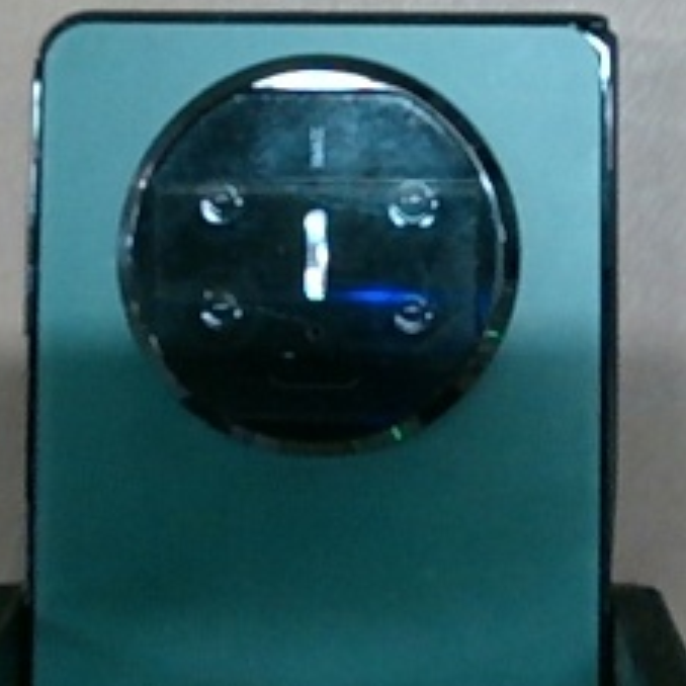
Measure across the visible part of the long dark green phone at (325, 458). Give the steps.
Actual span ≈ 6.7 cm
Edges: (31, 458), (608, 458)
Span in the image = 608 - 31 = 577 px
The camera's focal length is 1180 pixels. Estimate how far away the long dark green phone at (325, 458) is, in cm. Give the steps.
Distance = focal length * actual span / span in the image = 1180 * 6.7 / 577 = 13.7 cm
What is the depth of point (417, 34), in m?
0.14
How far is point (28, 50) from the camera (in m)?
0.15
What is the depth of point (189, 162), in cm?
13.6
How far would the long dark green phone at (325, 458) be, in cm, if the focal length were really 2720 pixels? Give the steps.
Distance = focal length * actual span / span in the image = 2720 * 6.7 / 577 = 31.6 cm
